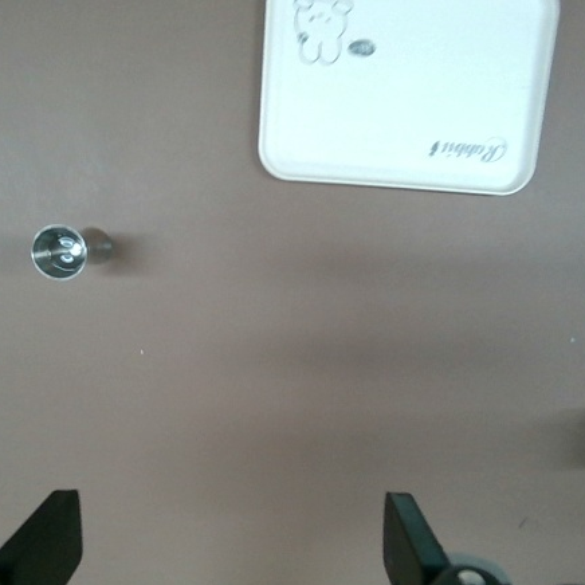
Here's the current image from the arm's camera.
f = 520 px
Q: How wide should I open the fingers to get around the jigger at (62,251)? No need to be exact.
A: Approx. 4 cm.
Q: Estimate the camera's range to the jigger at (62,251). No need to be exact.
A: Approx. 46 cm.
